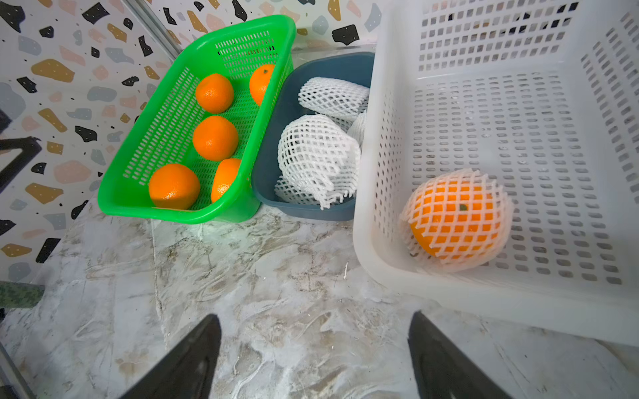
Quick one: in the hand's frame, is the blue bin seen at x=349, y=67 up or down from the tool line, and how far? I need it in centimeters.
up by 10.2 centimeters

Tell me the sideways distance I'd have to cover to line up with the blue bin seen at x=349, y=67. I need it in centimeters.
right by 5.1 centimeters

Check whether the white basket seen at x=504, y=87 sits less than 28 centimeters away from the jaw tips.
no

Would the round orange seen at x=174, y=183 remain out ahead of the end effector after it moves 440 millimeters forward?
no

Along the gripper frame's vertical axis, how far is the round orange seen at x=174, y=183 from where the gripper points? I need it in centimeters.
down by 5.0 centimeters

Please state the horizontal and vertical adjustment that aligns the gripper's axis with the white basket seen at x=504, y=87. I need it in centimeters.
right by 25.5 centimeters, then up by 7.7 centimeters

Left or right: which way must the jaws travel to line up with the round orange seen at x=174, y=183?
left

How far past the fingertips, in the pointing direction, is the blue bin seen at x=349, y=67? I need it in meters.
around 0.336 meters

